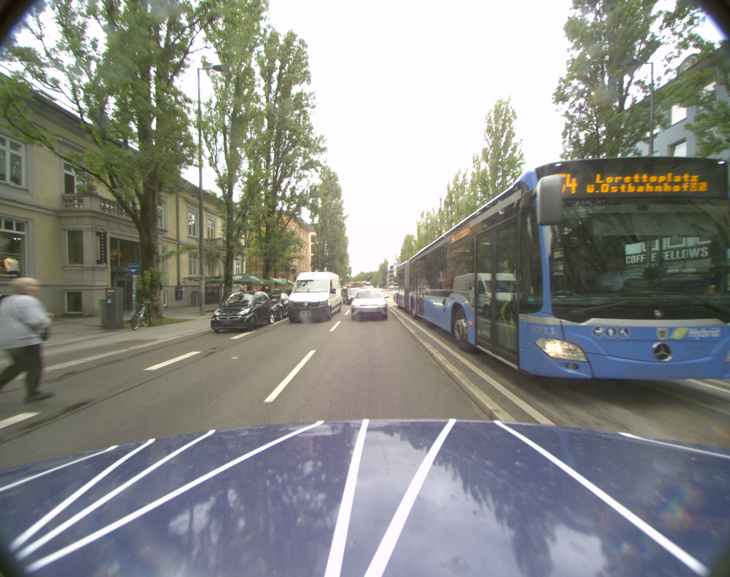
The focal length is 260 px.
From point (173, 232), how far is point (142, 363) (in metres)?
19.6

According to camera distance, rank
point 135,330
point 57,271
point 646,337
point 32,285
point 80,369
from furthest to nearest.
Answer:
point 57,271 → point 32,285 → point 135,330 → point 80,369 → point 646,337

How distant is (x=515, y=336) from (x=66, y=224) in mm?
20846

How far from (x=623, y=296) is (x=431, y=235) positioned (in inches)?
2564

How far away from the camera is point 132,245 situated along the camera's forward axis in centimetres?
1757

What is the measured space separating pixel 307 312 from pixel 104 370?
6900 mm

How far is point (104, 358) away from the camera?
21.2 feet

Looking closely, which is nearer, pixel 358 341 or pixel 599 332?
pixel 599 332

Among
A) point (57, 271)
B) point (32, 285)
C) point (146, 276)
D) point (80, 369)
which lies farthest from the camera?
point (57, 271)

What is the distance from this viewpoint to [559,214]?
3.25 meters

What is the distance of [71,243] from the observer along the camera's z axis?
14.0 metres

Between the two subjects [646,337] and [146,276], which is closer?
[646,337]

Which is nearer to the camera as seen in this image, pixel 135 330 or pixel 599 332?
pixel 599 332

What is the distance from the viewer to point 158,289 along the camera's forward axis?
11749 mm

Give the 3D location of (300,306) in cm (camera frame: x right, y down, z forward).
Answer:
(-305, 71, 1178)

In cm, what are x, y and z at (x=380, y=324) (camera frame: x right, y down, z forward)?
(63, 150, 1174)

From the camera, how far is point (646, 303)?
11.1 feet

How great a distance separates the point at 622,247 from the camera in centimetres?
336

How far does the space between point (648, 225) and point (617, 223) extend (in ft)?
1.99

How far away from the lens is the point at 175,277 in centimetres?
2147

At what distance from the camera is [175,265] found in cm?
2140

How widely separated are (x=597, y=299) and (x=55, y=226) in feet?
72.7

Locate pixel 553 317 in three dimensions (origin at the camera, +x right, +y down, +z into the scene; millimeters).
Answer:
(2295, 318, 3143)
